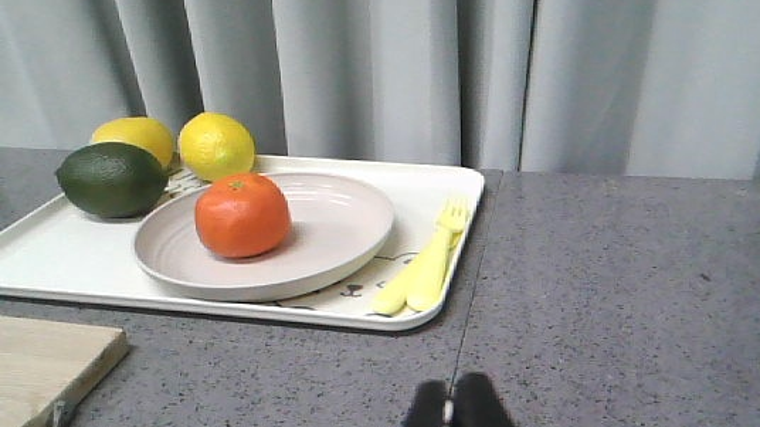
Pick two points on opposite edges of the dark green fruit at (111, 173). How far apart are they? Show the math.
Actual size ≈ 6.4 cm
Edges: (111, 142), (111, 217)
Size in pixels = 217 - 142 = 75 px
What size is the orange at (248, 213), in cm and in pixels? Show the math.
Actual size ≈ 6.8 cm
Edges: (196, 222), (288, 207)
Size in pixels = sqrt((288 - 196)^2 + (222 - 207)^2) = 93 px
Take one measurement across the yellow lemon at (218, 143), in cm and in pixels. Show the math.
Actual size ≈ 6.6 cm
Edges: (180, 154), (251, 134)
Size in pixels = sqrt((251 - 180)^2 + (154 - 134)^2) = 74 px
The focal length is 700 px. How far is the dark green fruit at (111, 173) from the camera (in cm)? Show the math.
Depth = focal length * actual size / size in pixels = 700 * 6.4 / 75 = 59.7 cm
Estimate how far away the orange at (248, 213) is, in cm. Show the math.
Depth = focal length * actual size / size in pixels = 700 * 6.8 / 93 = 51.2 cm
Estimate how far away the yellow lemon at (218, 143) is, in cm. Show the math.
Depth = focal length * actual size / size in pixels = 700 * 6.6 / 74 = 62.4 cm
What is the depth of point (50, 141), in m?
0.780
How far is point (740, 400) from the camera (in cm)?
39.8
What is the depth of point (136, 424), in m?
0.392
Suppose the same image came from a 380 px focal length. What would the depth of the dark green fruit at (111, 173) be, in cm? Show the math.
Depth = focal length * actual size / size in pixels = 380 * 6.4 / 75 = 32.4 cm
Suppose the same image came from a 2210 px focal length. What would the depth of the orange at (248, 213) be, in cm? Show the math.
Depth = focal length * actual size / size in pixels = 2210 * 6.8 / 93 = 161.6 cm
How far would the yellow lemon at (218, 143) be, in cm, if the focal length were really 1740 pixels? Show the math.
Depth = focal length * actual size / size in pixels = 1740 * 6.6 / 74 = 155.2 cm
